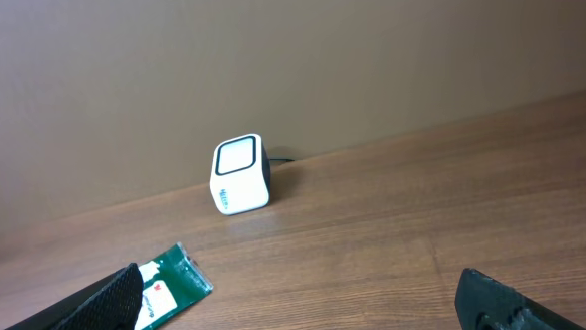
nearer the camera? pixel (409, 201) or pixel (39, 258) Pixel (409, 201).
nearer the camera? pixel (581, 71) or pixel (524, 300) Pixel (524, 300).
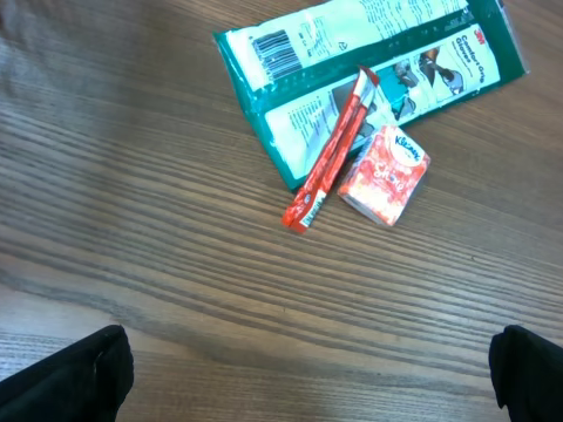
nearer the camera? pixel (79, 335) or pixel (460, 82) Pixel (79, 335).
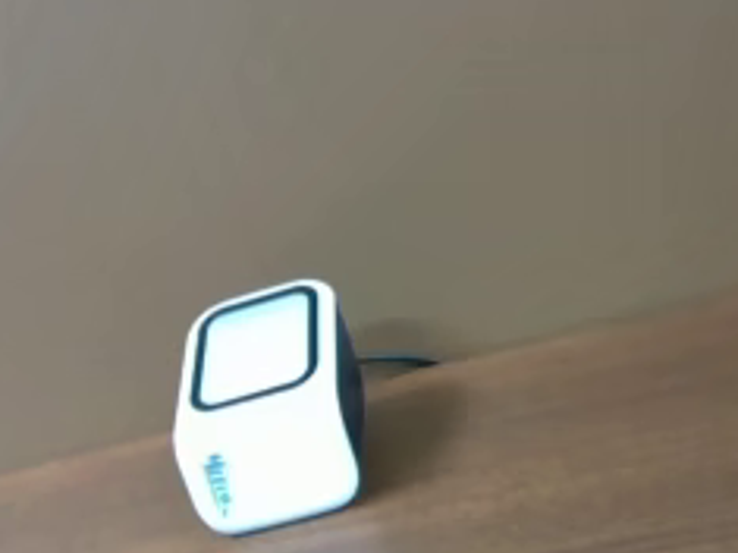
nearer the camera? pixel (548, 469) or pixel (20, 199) Pixel (548, 469).
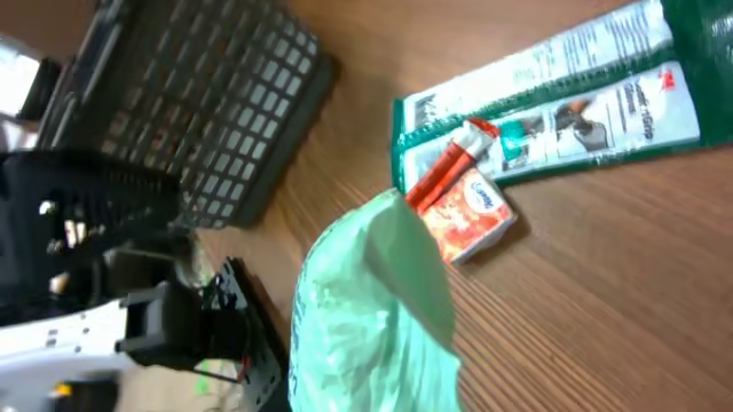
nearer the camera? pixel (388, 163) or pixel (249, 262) Pixel (388, 163).
